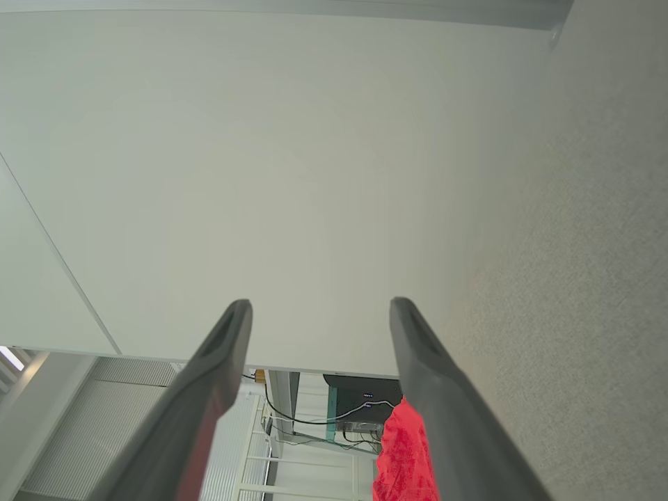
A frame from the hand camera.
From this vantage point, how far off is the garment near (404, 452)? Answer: Approx. 508mm
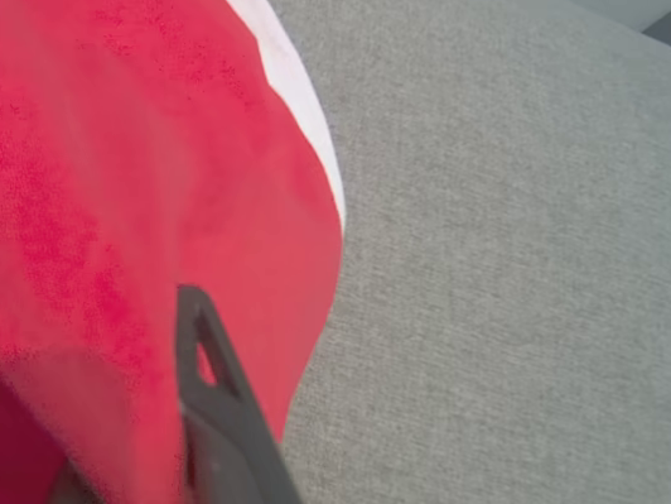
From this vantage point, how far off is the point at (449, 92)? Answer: Approx. 250mm
